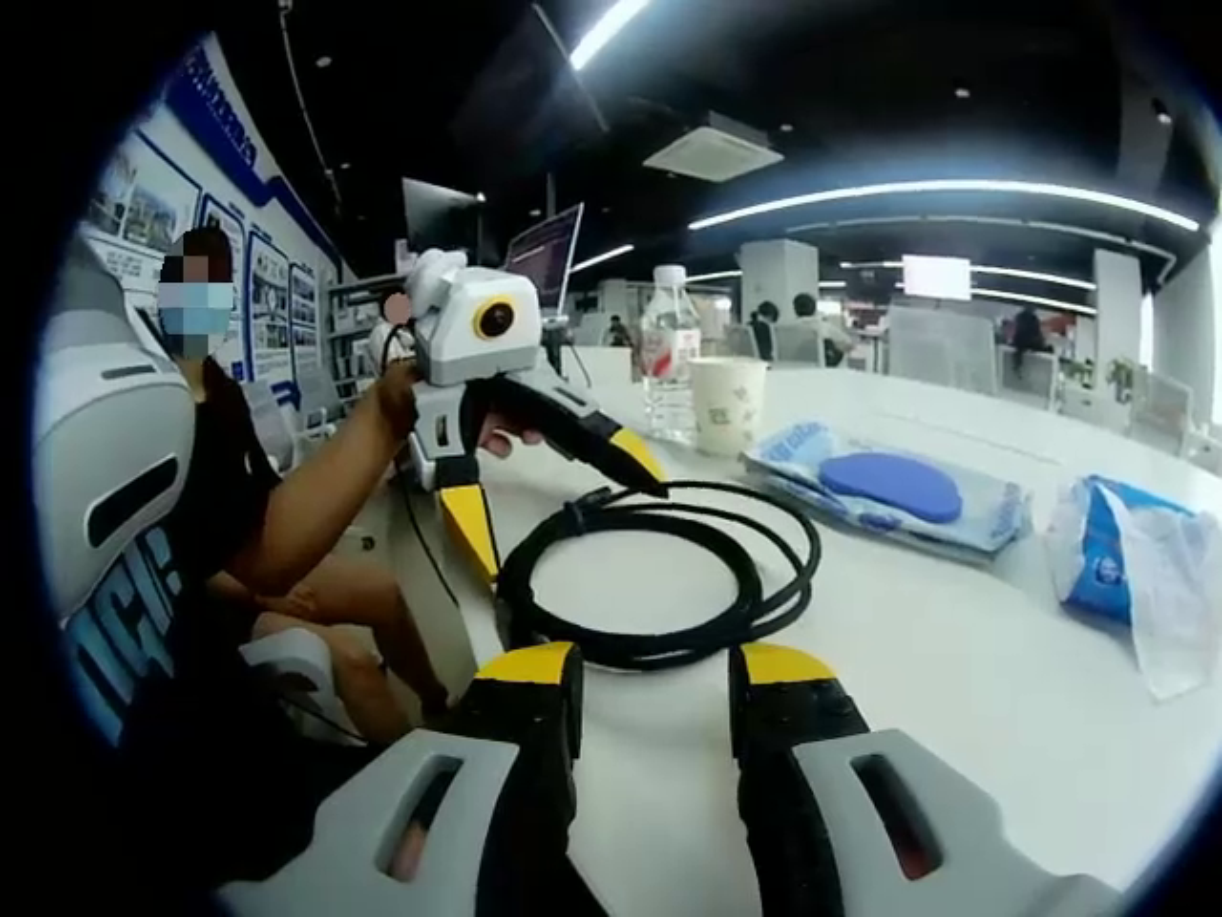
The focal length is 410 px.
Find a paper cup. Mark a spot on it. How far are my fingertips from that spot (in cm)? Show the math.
Where the fingertips would meet: pixel (681, 631), depth ≈ 12.8 cm
Paper cup: pixel (728, 383), depth ≈ 32.9 cm
Ahead = object depth - fingertip depth = 32.9 - 12.8 = 20.1 cm
Right of the fingertips ≈ 5.6 cm
Down from the fingertips ≈ -12.5 cm
Straight-line distance = sqrt(ahead^2 + right^2 + down^2) = sqrt(20.1^2 + 5.6^2 + (-12.5)^2) = 24.3 cm
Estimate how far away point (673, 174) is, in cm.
356.8
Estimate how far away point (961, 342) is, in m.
1.137
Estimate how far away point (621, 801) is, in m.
0.084
